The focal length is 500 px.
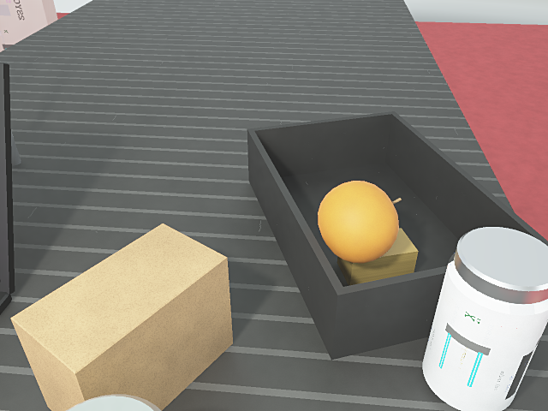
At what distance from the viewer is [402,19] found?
135.3cm

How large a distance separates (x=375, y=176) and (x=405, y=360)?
0.296 metres

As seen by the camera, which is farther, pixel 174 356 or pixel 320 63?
pixel 320 63

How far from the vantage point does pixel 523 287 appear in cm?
30.6

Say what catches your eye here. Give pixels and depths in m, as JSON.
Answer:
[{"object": "jar", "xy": [487, 318], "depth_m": 0.322}, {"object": "box", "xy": [131, 324], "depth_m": 0.324}]

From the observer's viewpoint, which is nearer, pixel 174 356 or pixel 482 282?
pixel 482 282

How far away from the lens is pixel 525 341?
329mm

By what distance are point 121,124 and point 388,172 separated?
0.428 meters

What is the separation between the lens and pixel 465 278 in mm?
328

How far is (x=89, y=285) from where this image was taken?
1.161ft

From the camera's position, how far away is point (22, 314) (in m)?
0.331

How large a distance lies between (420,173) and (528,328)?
310mm

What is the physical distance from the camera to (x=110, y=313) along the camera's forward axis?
332 millimetres

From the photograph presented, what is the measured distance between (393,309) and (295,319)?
0.095 metres

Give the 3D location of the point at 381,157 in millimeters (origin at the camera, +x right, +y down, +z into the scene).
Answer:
(148, -65, 690)

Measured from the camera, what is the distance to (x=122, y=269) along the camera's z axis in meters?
0.368

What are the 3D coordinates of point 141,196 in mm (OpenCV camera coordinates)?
(-166, -11, 629)

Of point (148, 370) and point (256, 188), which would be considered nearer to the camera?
point (148, 370)
